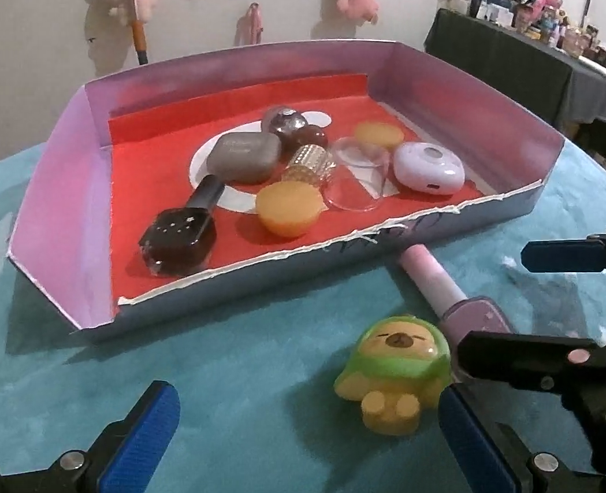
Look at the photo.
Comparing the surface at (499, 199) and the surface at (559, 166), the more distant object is the surface at (559, 166).
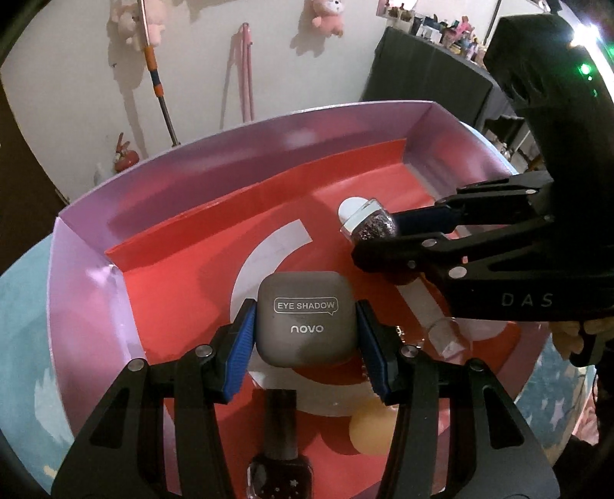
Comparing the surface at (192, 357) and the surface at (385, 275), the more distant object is the surface at (385, 275).
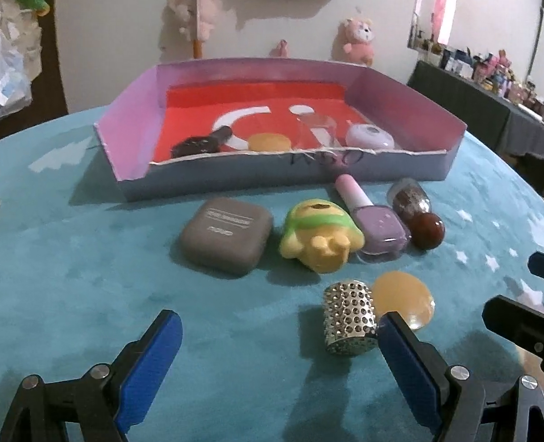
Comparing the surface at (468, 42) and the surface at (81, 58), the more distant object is the surface at (468, 42).
